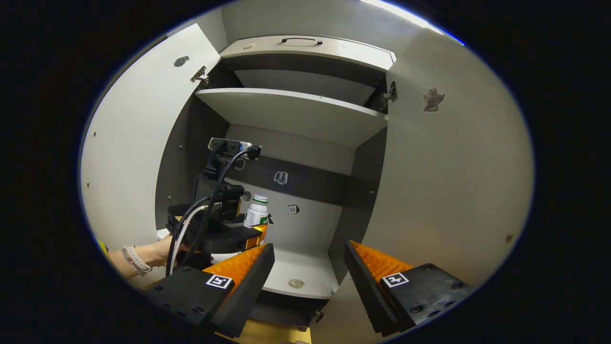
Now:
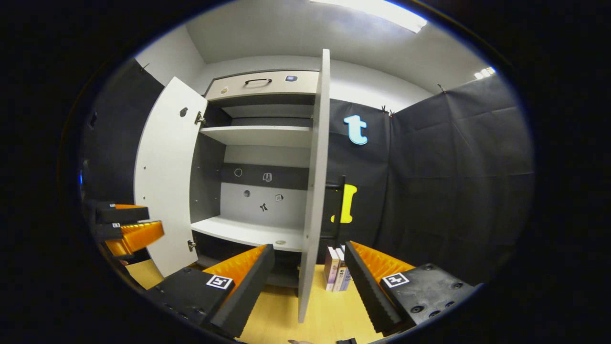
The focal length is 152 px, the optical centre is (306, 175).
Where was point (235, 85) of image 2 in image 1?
[266, 42]
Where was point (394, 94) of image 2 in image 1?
hidden
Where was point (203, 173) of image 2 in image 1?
[186, 157]
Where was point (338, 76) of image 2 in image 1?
hidden
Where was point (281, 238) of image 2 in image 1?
[296, 274]
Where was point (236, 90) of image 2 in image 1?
[267, 47]
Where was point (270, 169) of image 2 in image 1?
[287, 168]
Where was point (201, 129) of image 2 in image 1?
[198, 90]
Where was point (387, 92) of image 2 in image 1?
hidden
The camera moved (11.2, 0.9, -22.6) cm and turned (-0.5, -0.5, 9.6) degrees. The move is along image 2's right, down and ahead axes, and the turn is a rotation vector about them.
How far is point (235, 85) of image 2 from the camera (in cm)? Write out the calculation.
Same point in image 1: (266, 42)
Lens distortion: too large to triangulate
Estimated depth ≈ 49.0 cm
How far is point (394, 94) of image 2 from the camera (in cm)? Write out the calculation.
Same point in image 1: hidden, so can't triangulate
Estimated depth ≈ 133.1 cm
